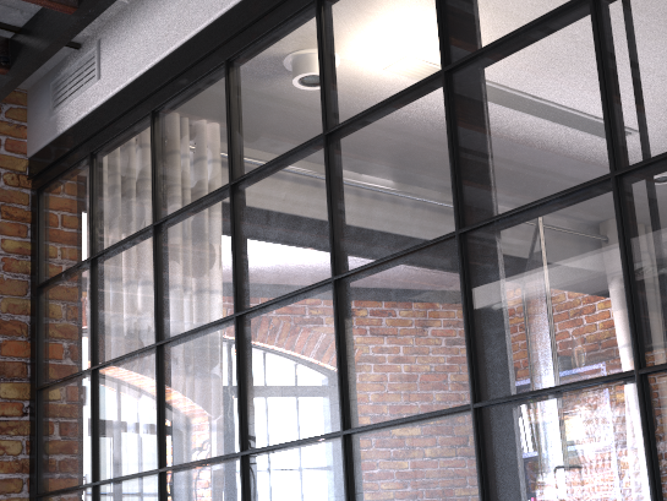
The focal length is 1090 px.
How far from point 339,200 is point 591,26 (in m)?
0.81

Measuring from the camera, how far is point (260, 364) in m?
2.86

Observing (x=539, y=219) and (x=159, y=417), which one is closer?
(x=539, y=219)

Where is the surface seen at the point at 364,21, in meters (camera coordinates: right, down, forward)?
(0.08, -0.56, 2.70)

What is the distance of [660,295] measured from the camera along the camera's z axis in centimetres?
191

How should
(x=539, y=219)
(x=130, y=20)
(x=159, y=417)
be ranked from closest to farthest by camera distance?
(x=539, y=219) → (x=159, y=417) → (x=130, y=20)

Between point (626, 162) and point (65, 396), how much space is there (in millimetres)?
2368

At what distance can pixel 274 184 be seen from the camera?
2917mm

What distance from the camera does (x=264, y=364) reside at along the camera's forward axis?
285 cm

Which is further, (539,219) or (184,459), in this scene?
(184,459)

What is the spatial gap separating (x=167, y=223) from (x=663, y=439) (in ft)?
6.17

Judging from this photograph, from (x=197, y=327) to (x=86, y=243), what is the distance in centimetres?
84

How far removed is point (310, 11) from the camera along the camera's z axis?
2.89 meters

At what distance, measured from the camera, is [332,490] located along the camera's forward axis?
256 centimetres

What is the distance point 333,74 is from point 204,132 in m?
0.61

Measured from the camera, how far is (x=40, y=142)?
409 centimetres

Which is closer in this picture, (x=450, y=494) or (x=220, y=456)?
(x=450, y=494)

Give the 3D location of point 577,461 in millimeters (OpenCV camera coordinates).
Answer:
(458, 396, 2007)

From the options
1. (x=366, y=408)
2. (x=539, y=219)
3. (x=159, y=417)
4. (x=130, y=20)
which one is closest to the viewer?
(x=539, y=219)

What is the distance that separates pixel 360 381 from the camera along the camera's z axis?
253cm

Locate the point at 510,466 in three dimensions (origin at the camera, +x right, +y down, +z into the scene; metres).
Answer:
(0.35, 0.43, 2.13)

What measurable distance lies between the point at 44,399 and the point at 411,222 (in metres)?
1.94

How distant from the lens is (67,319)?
3810 millimetres
